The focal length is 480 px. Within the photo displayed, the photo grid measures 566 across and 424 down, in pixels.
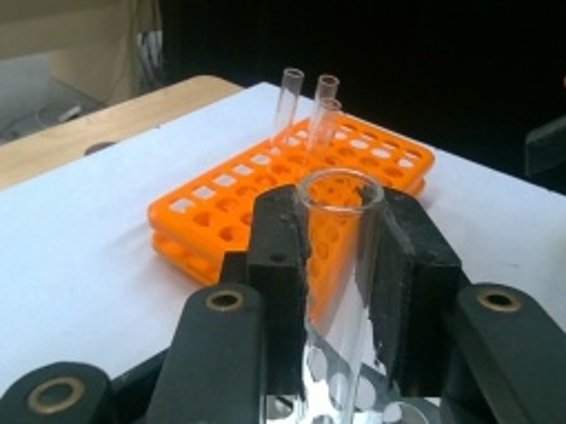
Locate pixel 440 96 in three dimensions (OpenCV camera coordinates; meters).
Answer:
(0.364, -0.267, 1.118)

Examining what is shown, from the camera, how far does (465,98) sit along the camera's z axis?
108.5 cm

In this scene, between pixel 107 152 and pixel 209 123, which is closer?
pixel 107 152

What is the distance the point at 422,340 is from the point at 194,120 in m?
0.48

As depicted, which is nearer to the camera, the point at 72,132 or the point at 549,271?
the point at 549,271

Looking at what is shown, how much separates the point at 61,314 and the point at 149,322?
5.6 centimetres

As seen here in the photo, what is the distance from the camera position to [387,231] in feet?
0.29

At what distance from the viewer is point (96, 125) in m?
0.54

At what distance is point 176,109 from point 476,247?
383 millimetres

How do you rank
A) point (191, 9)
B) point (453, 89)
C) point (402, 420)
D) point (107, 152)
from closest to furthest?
point (402, 420), point (107, 152), point (453, 89), point (191, 9)

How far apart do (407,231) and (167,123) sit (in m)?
0.47

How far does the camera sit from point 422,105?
1155mm

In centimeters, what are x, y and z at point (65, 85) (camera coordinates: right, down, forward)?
(-91.7, -53.3, 202.8)

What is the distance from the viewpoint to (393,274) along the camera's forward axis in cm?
8.5

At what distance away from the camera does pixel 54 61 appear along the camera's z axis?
2036mm

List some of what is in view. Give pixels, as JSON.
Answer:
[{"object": "clear glass test tube", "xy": [338, 287]}]

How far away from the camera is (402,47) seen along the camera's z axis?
1133 millimetres

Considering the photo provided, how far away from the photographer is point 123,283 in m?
0.33
